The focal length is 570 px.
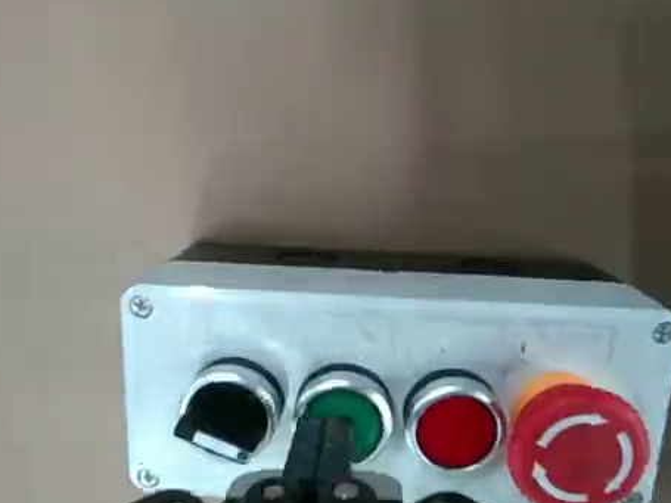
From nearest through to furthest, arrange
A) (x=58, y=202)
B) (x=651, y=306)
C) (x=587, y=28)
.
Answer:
(x=651, y=306) < (x=587, y=28) < (x=58, y=202)

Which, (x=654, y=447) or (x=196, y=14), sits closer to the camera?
(x=654, y=447)

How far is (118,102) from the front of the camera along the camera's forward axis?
224 millimetres

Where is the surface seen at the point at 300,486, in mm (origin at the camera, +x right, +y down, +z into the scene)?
(-7, 48, 117)

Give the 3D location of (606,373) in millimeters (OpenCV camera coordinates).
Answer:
(82, 37, 168)

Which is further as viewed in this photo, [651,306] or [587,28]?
[587,28]

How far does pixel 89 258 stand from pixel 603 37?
0.220m

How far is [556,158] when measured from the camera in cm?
22.2

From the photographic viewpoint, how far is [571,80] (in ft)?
0.706

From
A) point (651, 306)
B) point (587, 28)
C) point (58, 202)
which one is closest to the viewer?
point (651, 306)

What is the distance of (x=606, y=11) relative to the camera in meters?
0.210

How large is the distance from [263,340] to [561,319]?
8.9cm

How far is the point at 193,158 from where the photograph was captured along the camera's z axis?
0.746ft

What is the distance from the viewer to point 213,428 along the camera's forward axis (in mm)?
158

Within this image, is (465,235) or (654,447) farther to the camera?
(465,235)

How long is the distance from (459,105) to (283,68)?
6.8 centimetres

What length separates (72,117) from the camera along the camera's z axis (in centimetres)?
22.6

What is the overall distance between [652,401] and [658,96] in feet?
0.389

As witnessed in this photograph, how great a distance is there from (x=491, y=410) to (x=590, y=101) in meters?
0.129

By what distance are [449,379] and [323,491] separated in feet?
0.216

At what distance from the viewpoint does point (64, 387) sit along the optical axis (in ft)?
0.822

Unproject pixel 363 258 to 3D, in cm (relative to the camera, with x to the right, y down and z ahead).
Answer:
(1.1, 0.3, 22.8)

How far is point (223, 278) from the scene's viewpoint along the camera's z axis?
0.598 feet
